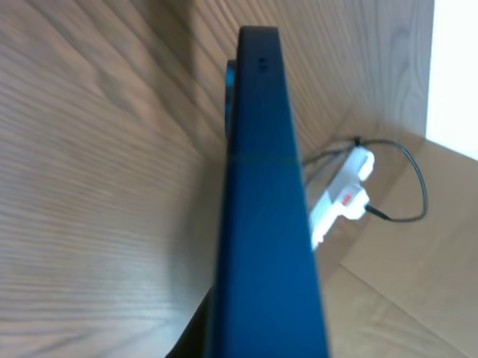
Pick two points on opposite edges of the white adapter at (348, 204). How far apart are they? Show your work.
Physical size ≈ 6.6 cm
Endpoints: (326, 190), (362, 214)
Apparent size = √((362 − 326)² + (214 − 190)²) = 43 px
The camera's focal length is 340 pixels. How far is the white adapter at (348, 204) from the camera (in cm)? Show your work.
Depth = focal length × physical size ÷ apparent size = 340 × 6.6 ÷ 43 = 52.2 cm
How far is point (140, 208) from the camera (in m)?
0.255
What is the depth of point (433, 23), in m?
0.518
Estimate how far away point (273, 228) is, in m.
0.061
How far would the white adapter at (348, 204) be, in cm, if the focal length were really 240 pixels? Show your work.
Depth = focal length × physical size ÷ apparent size = 240 × 6.6 ÷ 43 = 36.8 cm
